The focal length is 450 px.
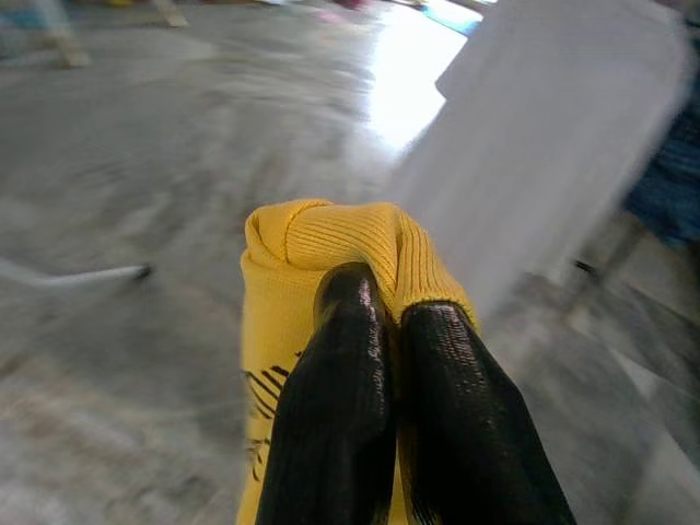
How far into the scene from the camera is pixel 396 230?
0.098m

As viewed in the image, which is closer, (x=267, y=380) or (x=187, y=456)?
(x=267, y=380)

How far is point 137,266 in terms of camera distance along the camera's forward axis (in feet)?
3.095

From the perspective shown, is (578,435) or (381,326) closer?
(381,326)

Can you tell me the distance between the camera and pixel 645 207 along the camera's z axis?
2.706 feet

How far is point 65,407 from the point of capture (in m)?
0.799

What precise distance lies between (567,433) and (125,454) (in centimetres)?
88.4

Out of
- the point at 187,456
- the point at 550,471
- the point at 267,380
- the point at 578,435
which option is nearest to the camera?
the point at 550,471

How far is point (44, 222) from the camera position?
998 millimetres

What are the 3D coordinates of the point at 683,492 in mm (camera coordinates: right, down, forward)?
(697, 487, 947)

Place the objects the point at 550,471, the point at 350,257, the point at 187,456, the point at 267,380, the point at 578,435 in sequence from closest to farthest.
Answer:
the point at 550,471
the point at 350,257
the point at 267,380
the point at 187,456
the point at 578,435

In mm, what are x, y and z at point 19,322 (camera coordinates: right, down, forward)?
(-656, 115, 862)

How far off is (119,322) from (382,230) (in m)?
0.947

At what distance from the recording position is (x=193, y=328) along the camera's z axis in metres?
0.920

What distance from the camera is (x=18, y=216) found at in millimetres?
992

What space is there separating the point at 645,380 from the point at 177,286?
45.99 inches

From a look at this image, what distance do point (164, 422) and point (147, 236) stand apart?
0.443 m

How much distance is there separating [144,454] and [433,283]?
33.90 inches

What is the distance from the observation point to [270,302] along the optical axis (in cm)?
12.5

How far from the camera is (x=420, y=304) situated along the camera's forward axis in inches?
2.91

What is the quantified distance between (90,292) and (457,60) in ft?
2.817

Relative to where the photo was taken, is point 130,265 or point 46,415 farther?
point 130,265

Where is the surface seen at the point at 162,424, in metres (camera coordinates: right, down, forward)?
(-0.353, 0.296, 0.810)
